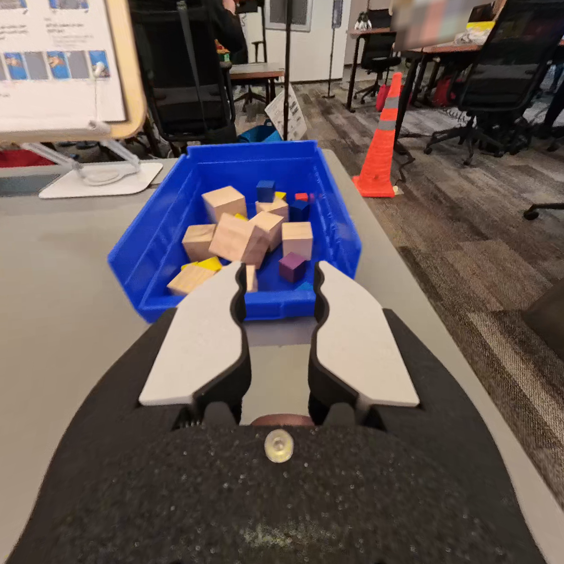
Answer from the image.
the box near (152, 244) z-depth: 0.253 m
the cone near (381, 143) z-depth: 1.618 m
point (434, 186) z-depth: 1.885 m
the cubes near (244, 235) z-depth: 0.280 m
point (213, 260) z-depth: 0.303 m
